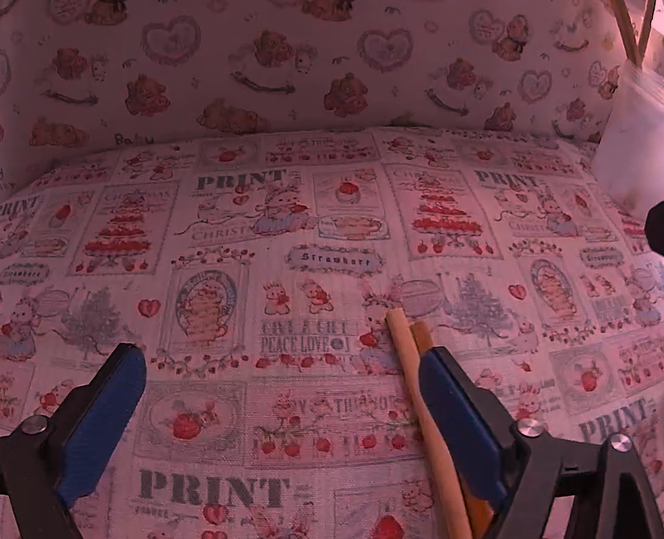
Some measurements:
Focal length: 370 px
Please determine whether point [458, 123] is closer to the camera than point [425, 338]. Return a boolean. false
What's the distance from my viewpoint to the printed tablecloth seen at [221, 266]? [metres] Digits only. 0.165
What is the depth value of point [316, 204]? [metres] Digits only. 0.190
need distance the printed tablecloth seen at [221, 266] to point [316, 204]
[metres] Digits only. 0.059
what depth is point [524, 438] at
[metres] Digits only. 0.070
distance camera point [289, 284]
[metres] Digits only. 0.159
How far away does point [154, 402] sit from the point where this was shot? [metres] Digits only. 0.125
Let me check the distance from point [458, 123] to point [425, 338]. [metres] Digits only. 0.186
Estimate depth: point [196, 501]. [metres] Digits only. 0.105
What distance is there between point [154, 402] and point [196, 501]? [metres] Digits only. 0.042
